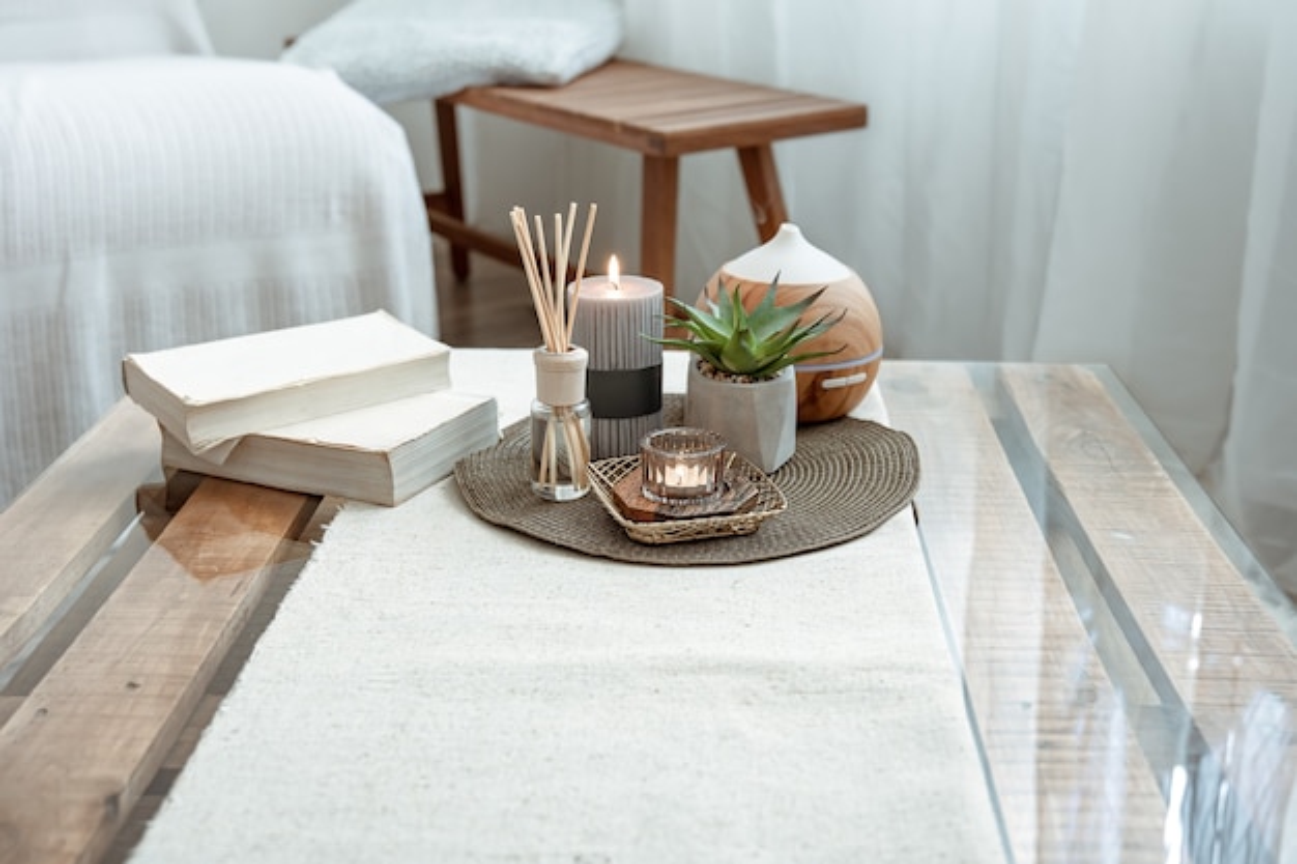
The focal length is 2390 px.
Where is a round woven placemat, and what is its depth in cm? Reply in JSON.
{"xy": [811, 485], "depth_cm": 193.8}
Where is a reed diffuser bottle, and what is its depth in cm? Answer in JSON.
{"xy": [556, 361], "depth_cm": 187.7}
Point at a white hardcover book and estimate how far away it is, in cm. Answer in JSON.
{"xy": [357, 448], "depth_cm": 190.8}
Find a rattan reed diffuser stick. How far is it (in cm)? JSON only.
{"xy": [556, 326], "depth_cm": 188.6}
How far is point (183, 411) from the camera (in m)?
1.924
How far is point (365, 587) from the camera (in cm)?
176.6
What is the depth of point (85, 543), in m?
1.878
